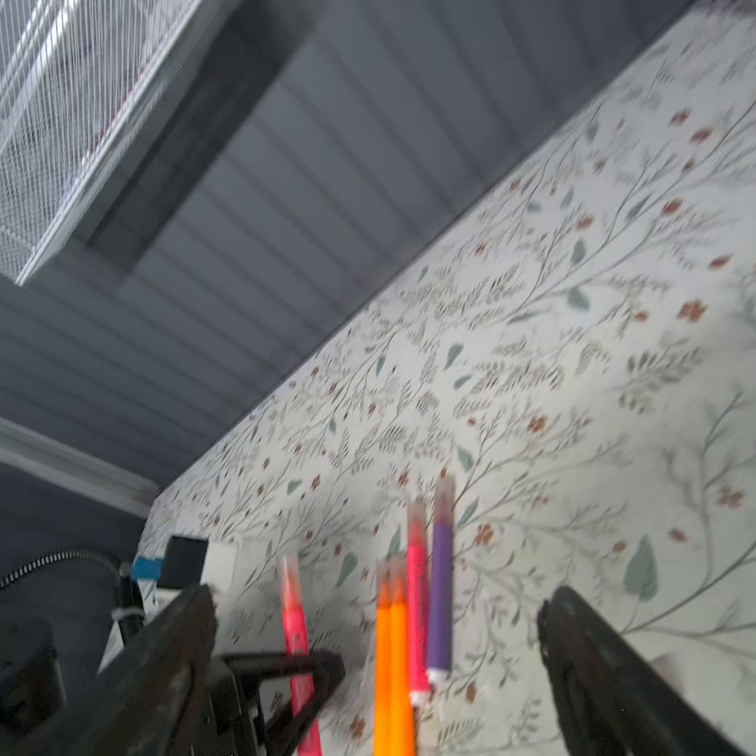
Prompt: Would a 10 centimetres advance of the gripper leave its fingertips short of the spot where they're even with the pink pen at pixel 419,589?
Response: Yes.

Prompt: If the camera-carrying gripper advances 10 centimetres, do the fingertips stop short of the point even with the purple pen at pixel 445,492?
Response: Yes.

Prompt: Measured directly from the gripper's fingertips, is the orange pen at pixel 382,568 at most 20 centimetres away?
Response: No.

Prompt: Answer right or left: which side of the pink pen at pixel 419,589 is the gripper on in the image?
Response: Left.

